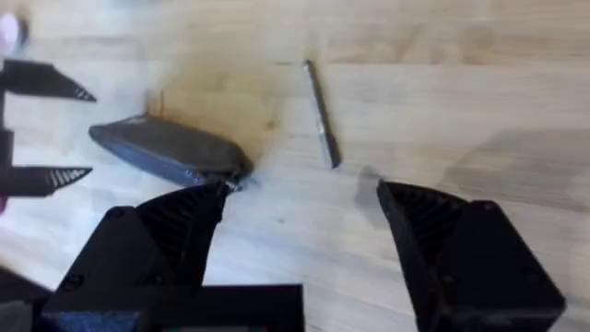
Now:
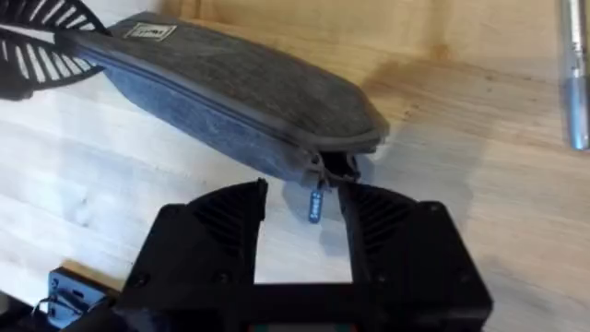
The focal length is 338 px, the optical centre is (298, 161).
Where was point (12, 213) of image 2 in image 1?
[65, 236]
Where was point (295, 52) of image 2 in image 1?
[207, 130]
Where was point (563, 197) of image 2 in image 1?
[330, 195]
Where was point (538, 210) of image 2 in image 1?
[321, 203]
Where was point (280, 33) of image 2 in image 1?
[200, 121]
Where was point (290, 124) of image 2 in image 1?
[180, 162]
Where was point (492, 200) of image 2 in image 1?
[300, 200]
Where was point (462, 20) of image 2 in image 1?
[276, 110]
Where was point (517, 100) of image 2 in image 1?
[303, 147]
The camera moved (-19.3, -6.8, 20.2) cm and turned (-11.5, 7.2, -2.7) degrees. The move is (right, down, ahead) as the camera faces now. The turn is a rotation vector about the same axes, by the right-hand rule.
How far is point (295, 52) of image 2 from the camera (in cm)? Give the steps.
Same point in image 1: (207, 130)
Lens distortion: small
Without the rotation = (207, 130) rotated by (11.5, -7.2, 2.7) degrees = (158, 50)
Disparity in x = 158 - 295 = -137 px
Pixels from centre = 158 - 298 = -140 px
Depth = (focal length * move right - pixels from centre * move ahead) / disparity = (338 * (-19.3) - (-140) * 20.2) / (-137) = (-6523.4 - (-2828)) / (-137) = -3695.4 / (-137) = 27.0 cm
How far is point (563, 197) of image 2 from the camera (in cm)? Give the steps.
Same point in image 1: (330, 195)
Lens distortion: small
Without the rotation = (330, 195) rotated by (11.5, -7.2, 2.7) degrees = (287, 127)
Disparity in x = 287 - 563 = -276 px
Pixels from centre = 287 - 298 = -11 px
Depth = (focal length * move right - pixels from centre * move ahead) / disparity = (338 * (-19.3) - (-11) * 20.2) / (-276) = (-6523.4 - (-222.2)) / (-276) = -6301.2 / (-276) = 22.8 cm
